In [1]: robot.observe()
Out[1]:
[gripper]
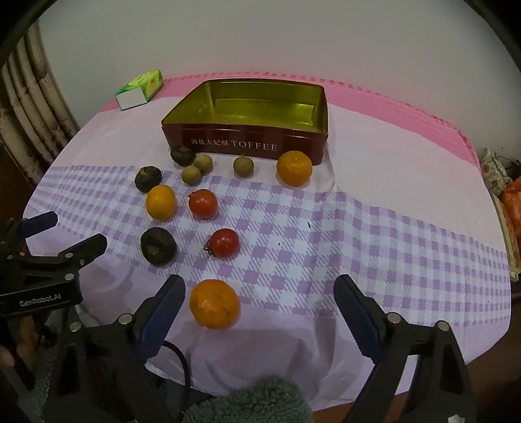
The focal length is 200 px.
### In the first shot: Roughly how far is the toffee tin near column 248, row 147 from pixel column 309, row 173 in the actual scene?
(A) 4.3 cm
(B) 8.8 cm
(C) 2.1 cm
(B)

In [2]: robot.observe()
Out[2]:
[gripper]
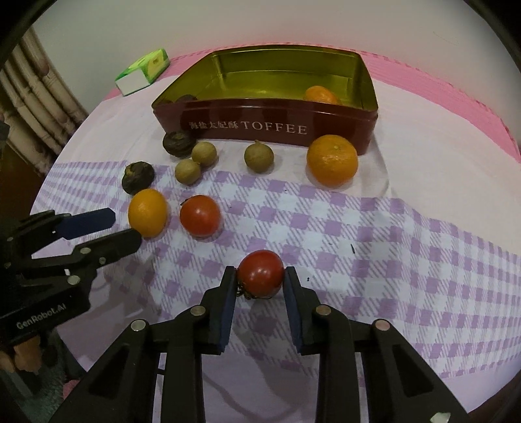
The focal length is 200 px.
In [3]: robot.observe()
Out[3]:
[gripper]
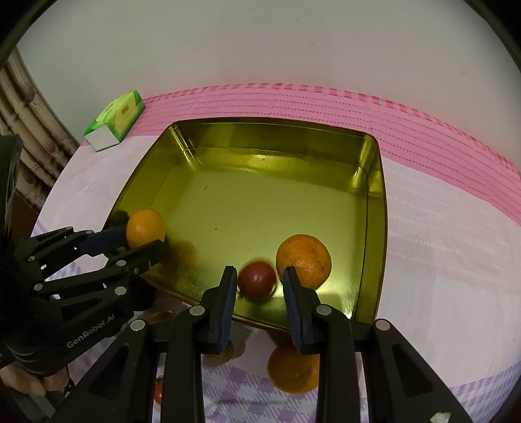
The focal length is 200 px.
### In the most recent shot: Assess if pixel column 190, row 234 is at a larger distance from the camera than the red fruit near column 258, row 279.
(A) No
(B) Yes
(B)

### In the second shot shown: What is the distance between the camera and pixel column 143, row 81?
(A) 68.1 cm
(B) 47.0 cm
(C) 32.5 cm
(C)

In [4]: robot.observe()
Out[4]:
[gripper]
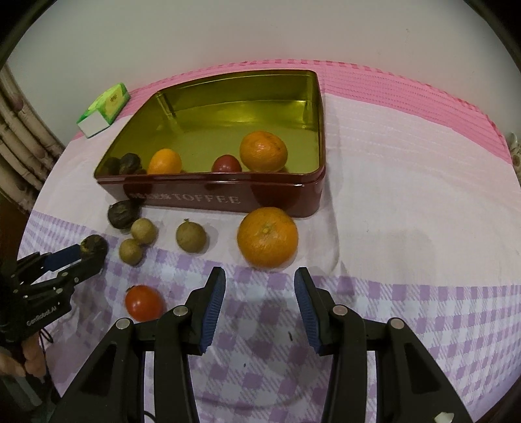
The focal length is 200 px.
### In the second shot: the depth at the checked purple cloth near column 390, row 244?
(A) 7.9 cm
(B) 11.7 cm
(B)

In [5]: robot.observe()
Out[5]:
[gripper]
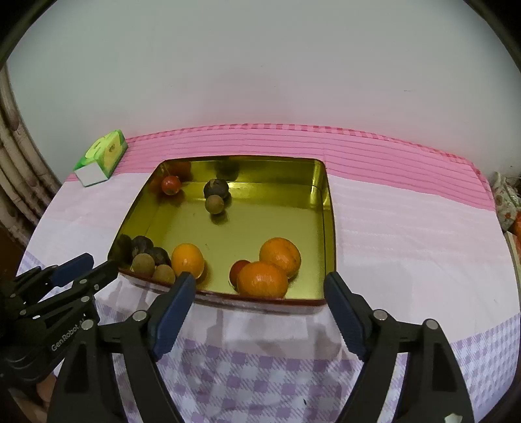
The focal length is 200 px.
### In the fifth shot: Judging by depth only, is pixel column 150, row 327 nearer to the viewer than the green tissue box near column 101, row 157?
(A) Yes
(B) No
(A)

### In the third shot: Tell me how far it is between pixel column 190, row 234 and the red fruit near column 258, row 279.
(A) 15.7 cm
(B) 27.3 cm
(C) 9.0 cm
(C)

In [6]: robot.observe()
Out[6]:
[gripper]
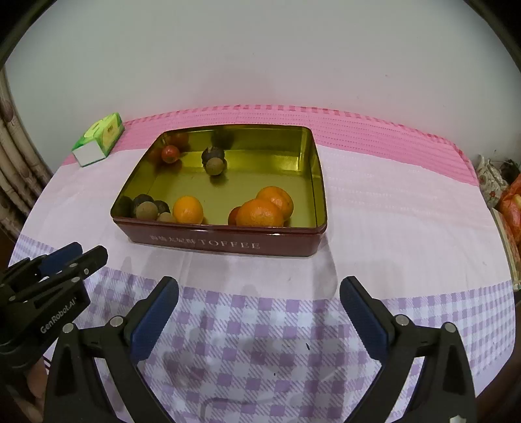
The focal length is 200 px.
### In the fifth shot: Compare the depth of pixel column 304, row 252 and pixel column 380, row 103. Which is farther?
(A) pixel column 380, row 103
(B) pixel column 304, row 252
(A)

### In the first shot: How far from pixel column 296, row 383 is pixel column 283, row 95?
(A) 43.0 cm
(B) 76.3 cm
(A)

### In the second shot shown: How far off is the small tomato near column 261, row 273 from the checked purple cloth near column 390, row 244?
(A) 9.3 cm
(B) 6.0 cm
(A)

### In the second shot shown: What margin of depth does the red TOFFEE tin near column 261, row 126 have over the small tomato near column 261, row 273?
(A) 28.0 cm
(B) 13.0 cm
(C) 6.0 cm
(C)

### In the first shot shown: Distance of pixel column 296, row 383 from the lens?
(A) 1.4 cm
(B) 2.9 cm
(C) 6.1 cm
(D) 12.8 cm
(D)

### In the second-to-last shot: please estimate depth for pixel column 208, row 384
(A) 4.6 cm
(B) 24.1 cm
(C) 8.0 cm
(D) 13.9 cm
(D)

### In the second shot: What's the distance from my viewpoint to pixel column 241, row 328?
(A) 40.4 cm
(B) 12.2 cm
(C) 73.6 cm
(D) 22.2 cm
(B)

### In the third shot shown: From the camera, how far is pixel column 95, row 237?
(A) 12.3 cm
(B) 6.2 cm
(A)

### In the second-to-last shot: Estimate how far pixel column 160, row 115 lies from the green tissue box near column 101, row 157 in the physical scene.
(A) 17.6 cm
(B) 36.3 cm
(A)

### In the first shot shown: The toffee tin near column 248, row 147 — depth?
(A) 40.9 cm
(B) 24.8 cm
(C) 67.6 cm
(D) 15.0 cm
(B)

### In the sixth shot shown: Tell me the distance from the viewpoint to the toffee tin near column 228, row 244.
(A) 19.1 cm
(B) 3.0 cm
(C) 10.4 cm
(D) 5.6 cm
(A)

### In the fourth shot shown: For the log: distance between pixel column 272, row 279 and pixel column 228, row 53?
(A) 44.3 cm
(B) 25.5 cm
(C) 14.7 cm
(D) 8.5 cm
(A)

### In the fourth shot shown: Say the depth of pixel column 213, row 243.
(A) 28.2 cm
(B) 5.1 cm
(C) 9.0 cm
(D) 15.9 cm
(D)

